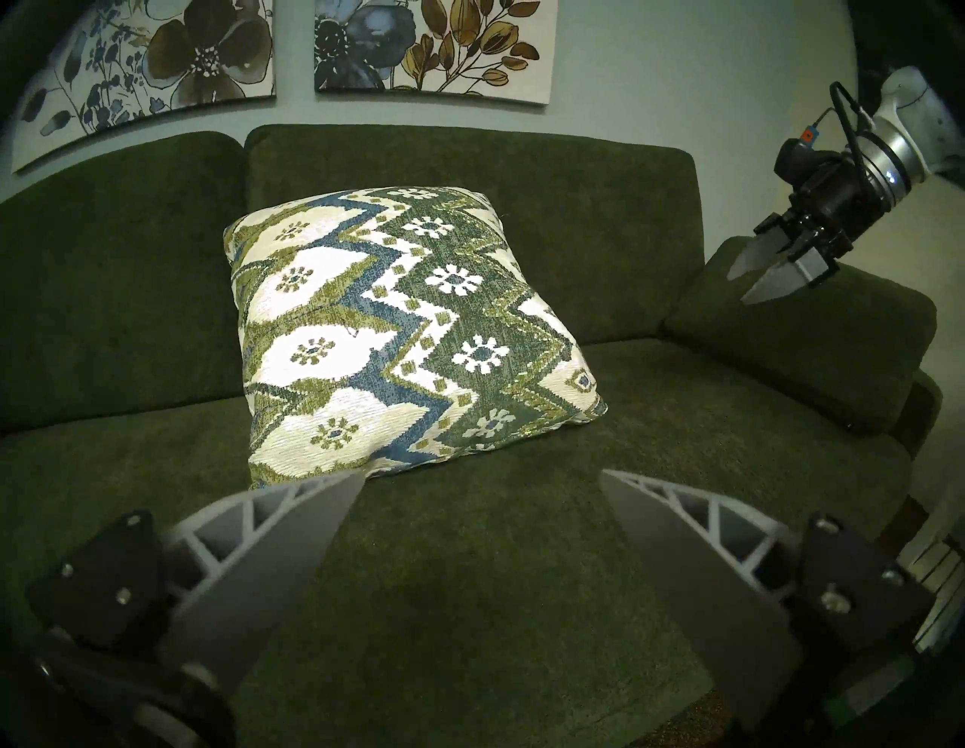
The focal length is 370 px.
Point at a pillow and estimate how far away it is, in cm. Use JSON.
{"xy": [400, 346], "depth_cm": 34.8}
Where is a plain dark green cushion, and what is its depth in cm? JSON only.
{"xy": [601, 216], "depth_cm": 72.2}
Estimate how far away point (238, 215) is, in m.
0.541
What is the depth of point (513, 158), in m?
0.663
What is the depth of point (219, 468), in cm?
40.3
